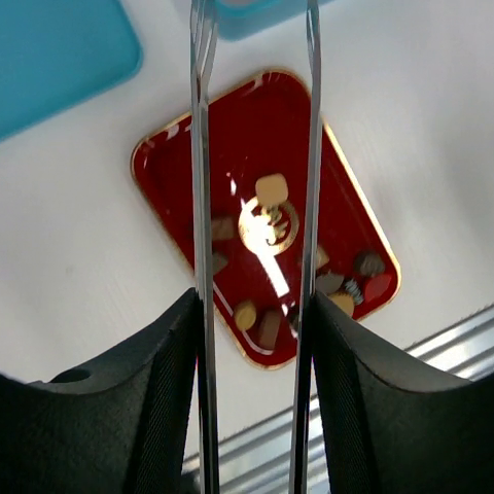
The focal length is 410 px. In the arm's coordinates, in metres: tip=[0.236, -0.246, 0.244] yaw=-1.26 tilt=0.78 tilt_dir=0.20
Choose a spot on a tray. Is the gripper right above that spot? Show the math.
Tray: at (165, 154)
Spot straight below the gripper: (230, 243)
Offset right in the picture ≈ -0.057 m
Offset up in the picture ≈ 0.079 m
Picture right, in the arm's axes = (cos(yaw), sin(yaw)) = (cos(-1.26), sin(-1.26)) = (0.306, -0.952)
Picture up, in the arm's axes = (-sin(yaw), cos(yaw)) = (0.952, 0.306)
Move = offset right × picture right + offset up × picture up = -0.057 × (0.306, -0.952) + 0.079 × (0.952, 0.306) = (0.058, 0.078) m
Target = tip + move = (0.236, -0.246) + (0.058, 0.078) = (0.294, -0.168) m
Distance to move = √(0.058² + 0.078²) = 0.097 m
Lined up (within 0.02 m)? 0.097 ≥ 0.02, so no
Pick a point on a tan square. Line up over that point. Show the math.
Tan square: at (271, 187)
Spot straight below the gripper: (230, 243)
Offset right in the picture ≈ 0.036 m
Offset up in the picture ≈ 0.050 m
Picture right, in the arm's axes = (cos(yaw), sin(yaw)) = (cos(-1.26), sin(-1.26)) = (0.306, -0.952)
Picture up, in the arm's axes = (-sin(yaw), cos(yaw)) = (0.952, 0.306)
Move = offset right × picture right + offset up × picture up = 0.036 × (0.306, -0.952) + 0.050 × (0.952, 0.306) = (0.059, -0.019) m
Target = tip + move = (0.236, -0.246) + (0.059, -0.019) = (0.295, -0.265) m
Distance to move = √(0.059² + (-0.019)²) = 0.062 m
Lined up already (within 0.02 m)? 0.062 ≥ 0.02, so no
